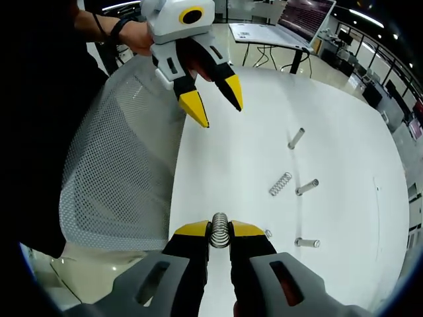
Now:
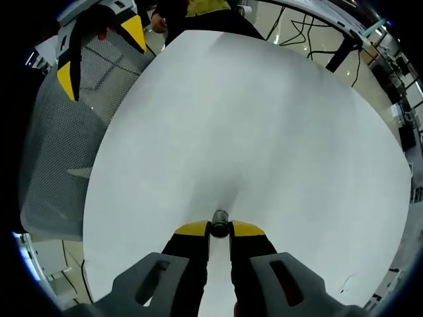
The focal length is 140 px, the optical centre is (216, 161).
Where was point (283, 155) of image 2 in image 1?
[297, 116]
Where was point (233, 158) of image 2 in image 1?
[279, 121]
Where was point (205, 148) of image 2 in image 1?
[265, 120]
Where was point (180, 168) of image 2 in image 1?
[258, 131]
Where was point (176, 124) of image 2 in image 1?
[243, 113]
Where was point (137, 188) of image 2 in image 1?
[238, 149]
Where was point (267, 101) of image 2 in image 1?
[277, 97]
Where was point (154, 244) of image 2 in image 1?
[266, 180]
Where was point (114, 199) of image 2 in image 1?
[219, 165]
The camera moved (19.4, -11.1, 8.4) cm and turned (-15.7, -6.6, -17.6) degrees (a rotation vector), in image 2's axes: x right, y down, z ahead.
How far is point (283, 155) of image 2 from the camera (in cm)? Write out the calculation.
Same point in image 1: (297, 116)
Lens distortion: too large to triangulate
Estimated depth ≈ 16.6 cm
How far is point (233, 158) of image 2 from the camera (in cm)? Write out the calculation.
Same point in image 1: (279, 121)
Lens distortion: too large to triangulate
Estimated depth ≈ 16.8 cm
